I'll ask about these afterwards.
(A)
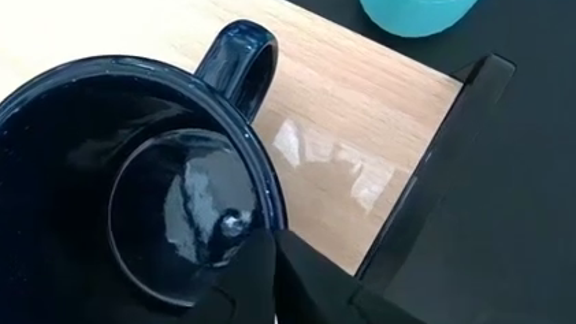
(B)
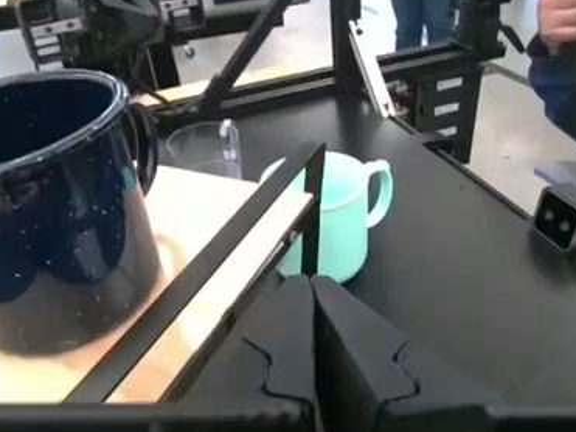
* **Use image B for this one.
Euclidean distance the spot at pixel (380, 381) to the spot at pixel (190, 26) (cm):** 55.8
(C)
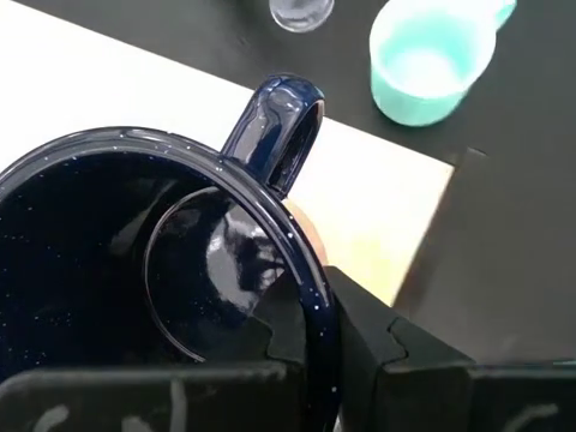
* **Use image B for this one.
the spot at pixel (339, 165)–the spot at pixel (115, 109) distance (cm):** 26.9
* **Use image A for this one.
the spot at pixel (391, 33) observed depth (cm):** 36.2
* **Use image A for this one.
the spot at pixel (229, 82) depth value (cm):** 15.2
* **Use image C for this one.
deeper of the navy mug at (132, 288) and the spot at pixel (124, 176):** navy mug at (132, 288)
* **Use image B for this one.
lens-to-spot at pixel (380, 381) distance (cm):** 6.3
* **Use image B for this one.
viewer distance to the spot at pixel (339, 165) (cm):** 43.2
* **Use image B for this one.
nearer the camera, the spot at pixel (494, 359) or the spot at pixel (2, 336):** spot at pixel (2, 336)
